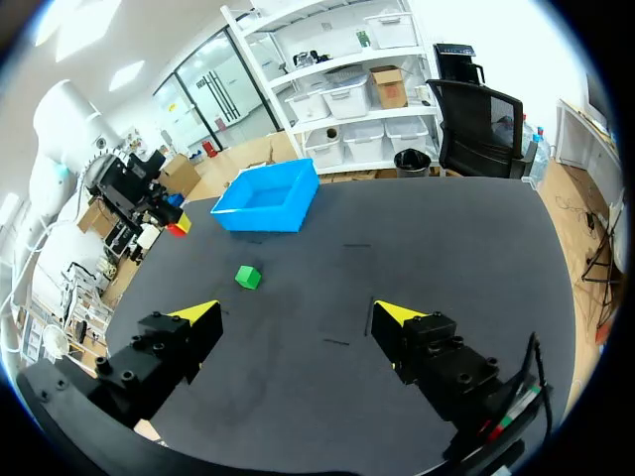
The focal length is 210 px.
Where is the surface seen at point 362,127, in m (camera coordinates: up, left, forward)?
(0.789, -0.431, 1.411)

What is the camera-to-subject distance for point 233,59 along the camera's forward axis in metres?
2.472

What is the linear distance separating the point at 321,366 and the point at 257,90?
3734 mm

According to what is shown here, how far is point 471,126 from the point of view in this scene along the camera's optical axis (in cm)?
60.3

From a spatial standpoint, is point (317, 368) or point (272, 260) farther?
point (272, 260)

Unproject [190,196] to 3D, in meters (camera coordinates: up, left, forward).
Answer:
(0.528, 1.743, 2.830)

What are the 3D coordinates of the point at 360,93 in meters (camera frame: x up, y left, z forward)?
(0.828, -0.330, 1.032)

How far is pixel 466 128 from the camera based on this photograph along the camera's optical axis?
25.14 inches

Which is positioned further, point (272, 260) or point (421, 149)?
point (421, 149)

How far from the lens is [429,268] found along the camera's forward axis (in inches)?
10.29

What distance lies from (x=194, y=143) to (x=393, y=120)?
4144 mm

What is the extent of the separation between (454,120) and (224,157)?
12.000 ft

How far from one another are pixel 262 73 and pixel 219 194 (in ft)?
5.215

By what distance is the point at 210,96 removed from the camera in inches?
119.65

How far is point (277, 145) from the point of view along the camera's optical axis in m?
2.760

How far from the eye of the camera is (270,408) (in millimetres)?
205

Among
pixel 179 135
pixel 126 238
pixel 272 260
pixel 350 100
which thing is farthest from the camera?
pixel 179 135

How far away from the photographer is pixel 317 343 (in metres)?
0.255

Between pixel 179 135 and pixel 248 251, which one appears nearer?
pixel 248 251

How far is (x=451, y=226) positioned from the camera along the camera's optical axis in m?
0.285

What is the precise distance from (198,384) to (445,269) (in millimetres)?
438

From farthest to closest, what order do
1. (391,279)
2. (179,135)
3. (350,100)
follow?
1. (179,135)
2. (350,100)
3. (391,279)

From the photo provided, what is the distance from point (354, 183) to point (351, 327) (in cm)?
31.3
